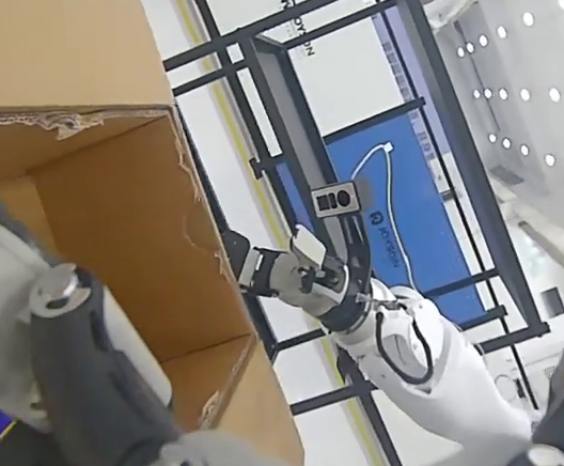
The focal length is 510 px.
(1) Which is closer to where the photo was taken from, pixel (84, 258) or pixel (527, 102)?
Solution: It looks like pixel (84, 258) is nearer.
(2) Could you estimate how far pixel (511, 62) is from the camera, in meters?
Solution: About 6.052 meters.
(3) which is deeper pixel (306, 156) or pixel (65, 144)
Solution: Probably pixel (306, 156).
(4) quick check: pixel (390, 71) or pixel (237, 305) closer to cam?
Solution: Should be pixel (237, 305).
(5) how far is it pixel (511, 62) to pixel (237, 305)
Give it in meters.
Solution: That's roughly 6.686 meters.
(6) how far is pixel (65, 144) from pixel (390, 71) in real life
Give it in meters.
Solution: Around 2.941 meters, point to point.
